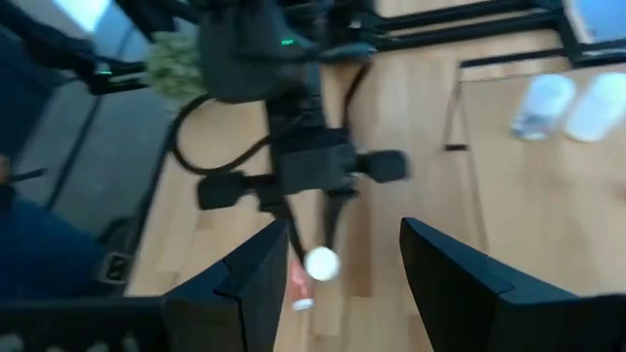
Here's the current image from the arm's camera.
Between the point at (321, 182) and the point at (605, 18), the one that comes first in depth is the point at (321, 182).
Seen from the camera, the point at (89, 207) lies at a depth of 173.3 cm.
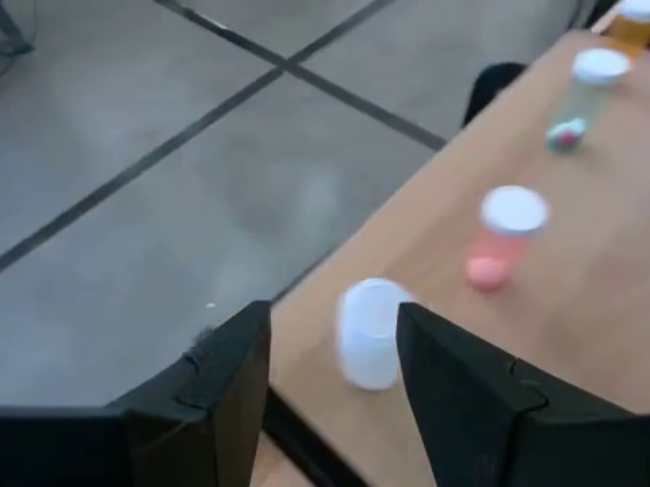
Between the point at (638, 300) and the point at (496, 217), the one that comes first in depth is the point at (496, 217).
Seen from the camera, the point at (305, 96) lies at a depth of 188.0 cm.
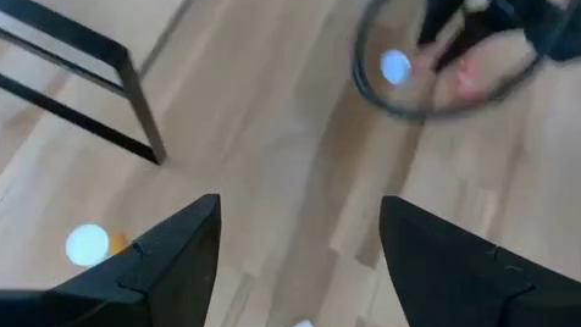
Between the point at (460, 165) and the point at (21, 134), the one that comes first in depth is the point at (21, 134).
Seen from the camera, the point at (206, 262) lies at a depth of 8.8 cm.
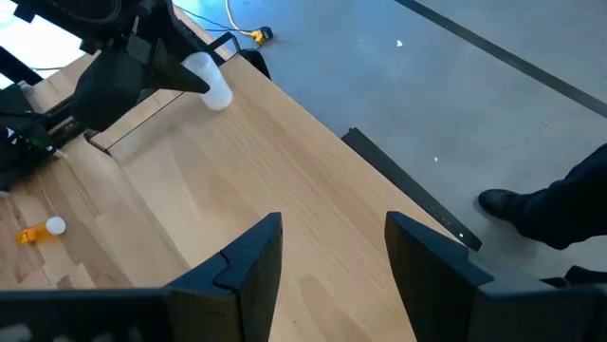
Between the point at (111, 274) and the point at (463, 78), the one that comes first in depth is the point at (111, 274).
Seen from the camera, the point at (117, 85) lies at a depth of 23.4 cm.
